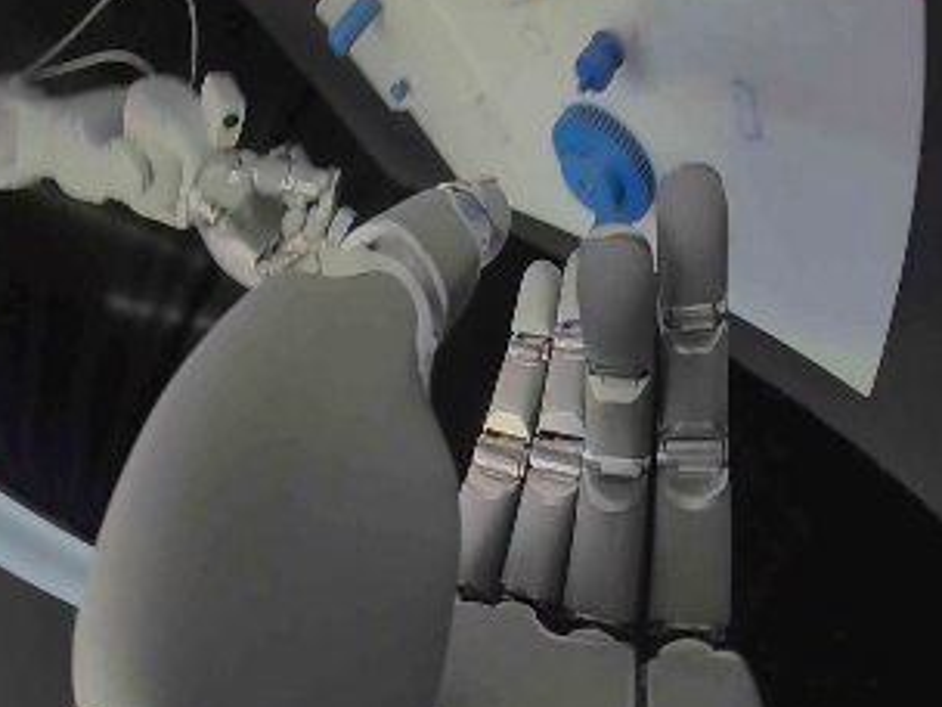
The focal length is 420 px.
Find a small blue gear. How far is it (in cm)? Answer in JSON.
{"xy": [605, 165], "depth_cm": 18.4}
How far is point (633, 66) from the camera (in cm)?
14.1
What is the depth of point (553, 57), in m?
0.177
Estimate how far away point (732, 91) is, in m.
0.110
